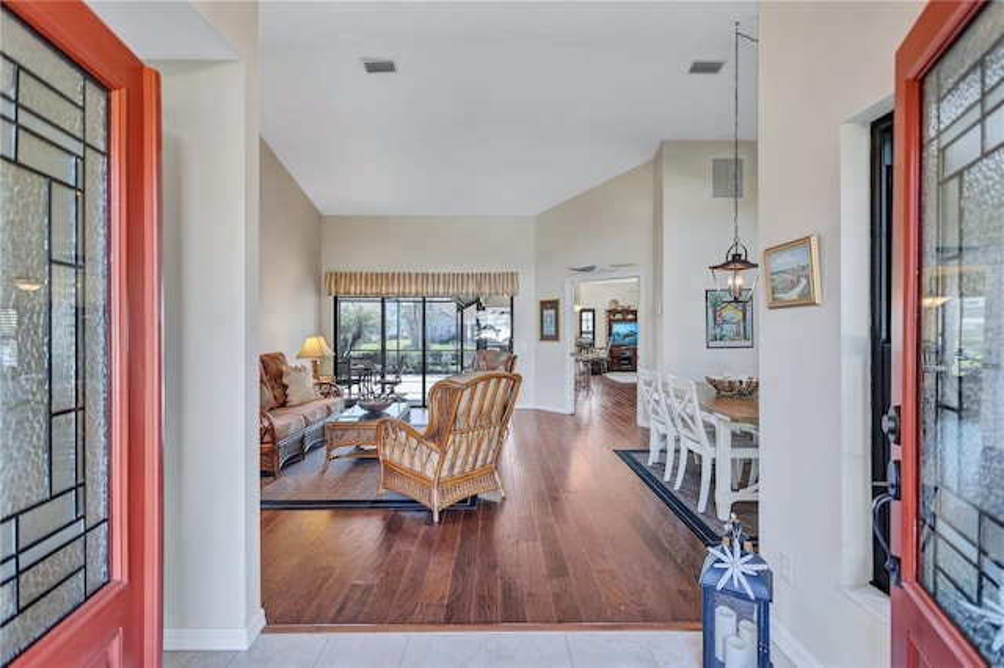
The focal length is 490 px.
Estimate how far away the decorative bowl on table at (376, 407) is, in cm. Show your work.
Opposite edges: (357, 402), (395, 400)
Real size ~ 37.5 cm
Apparent size = sqrt((395 - 357)**2 + (402 - 400)**2) = 38 px
Depth = focal length * real size / apparent size = 490 * 37.5 / 38 = 483.6 cm
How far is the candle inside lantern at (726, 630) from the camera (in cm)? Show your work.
Opposite edges: (724, 605), (723, 662)
Real size ~ 20.6 cm
Apparent size = sqrt((724 - 723)**2 + (662 - 605)**2) = 57 px
Depth = focal length * real size / apparent size = 490 * 20.6 / 57 = 177.1 cm
